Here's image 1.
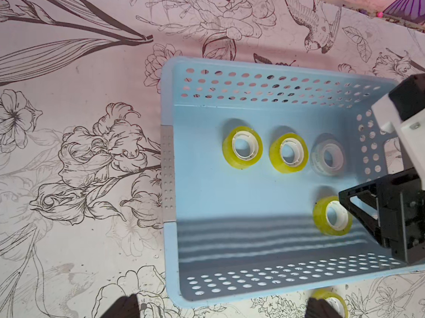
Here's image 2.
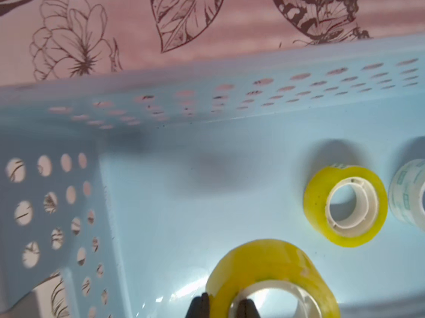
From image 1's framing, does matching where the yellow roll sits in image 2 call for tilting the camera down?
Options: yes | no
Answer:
no
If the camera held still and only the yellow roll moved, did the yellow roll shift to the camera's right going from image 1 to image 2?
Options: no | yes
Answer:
yes
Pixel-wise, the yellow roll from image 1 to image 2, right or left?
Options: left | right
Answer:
right
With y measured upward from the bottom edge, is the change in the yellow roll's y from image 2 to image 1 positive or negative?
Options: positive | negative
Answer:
positive
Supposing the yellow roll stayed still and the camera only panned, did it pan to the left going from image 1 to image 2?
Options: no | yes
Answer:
yes
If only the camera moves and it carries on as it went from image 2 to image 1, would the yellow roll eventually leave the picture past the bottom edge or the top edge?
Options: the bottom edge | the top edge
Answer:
the top edge
